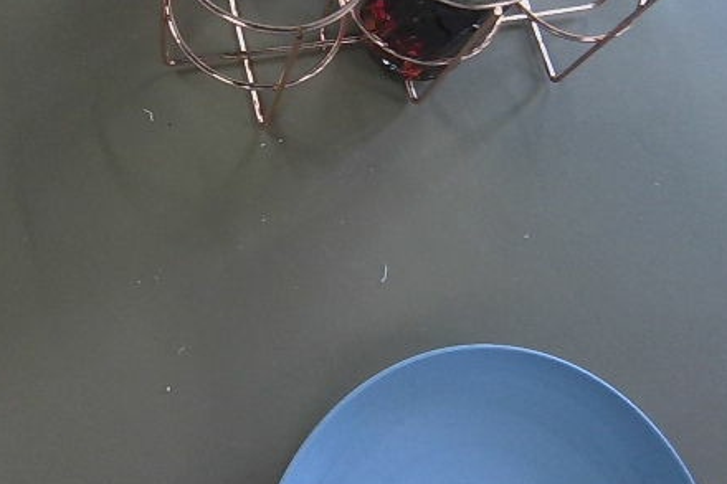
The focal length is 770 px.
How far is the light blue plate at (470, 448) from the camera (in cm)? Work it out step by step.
Actual size ≈ 14.8 cm
Opposite edges: (299, 450), (673, 450)
Size in the image = 673 − 299 = 374 px
Depth = focal length × actual size ÷ size in the image = 770 × 14.8 ÷ 374 = 30.5 cm
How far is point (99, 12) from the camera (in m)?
0.337
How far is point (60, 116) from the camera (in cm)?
32.3
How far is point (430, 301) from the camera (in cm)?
32.8
